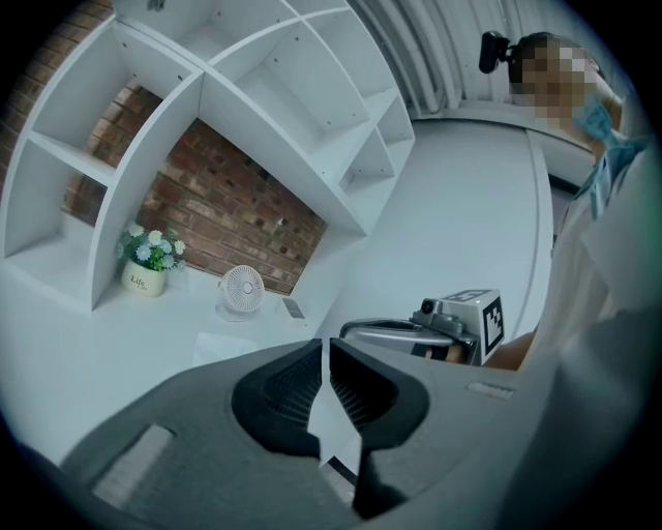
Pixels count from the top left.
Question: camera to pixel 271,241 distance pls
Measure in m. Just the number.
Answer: 0.689

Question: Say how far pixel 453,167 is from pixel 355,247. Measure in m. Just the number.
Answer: 0.972

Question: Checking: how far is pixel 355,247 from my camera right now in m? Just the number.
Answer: 0.661

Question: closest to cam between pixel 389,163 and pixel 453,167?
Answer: pixel 389,163

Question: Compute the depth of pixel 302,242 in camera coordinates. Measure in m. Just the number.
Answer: 0.815

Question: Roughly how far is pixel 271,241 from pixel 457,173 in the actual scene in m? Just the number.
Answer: 1.237

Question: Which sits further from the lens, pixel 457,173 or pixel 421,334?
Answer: pixel 457,173

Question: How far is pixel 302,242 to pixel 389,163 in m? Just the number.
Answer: 0.569

